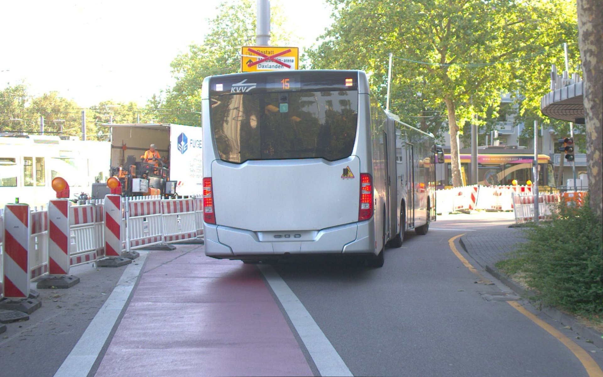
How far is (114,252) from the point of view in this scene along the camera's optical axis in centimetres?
1788

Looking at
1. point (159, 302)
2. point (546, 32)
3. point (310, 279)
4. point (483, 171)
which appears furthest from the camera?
point (483, 171)

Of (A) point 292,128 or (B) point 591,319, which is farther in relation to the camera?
(A) point 292,128

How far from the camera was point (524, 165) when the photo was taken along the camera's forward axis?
60087mm

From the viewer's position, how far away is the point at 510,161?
59901 mm

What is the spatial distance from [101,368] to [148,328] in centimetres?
223

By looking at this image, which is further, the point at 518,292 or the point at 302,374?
the point at 518,292

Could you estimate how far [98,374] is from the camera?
838 cm

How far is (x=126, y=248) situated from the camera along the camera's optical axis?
59.5ft

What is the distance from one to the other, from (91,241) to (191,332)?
22.7ft

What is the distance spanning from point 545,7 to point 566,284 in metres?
36.6

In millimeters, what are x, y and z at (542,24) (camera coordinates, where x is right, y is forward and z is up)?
(10745, 47641, 7015)

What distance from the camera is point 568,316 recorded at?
37.6 ft

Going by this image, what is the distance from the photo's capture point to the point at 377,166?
14.8 meters

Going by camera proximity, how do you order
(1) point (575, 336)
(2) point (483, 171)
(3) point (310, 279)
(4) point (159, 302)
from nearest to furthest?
(1) point (575, 336) < (4) point (159, 302) < (3) point (310, 279) < (2) point (483, 171)

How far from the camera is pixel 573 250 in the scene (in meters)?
11.4

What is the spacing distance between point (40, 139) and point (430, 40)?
1716cm

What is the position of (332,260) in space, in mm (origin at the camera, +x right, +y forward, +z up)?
(530, 17544, -1226)

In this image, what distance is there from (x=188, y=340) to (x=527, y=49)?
1537 inches

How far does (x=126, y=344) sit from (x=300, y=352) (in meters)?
1.64

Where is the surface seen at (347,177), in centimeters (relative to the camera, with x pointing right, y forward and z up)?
(67, 1500, 9)

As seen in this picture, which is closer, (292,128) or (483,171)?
(292,128)

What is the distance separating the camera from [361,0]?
160 ft
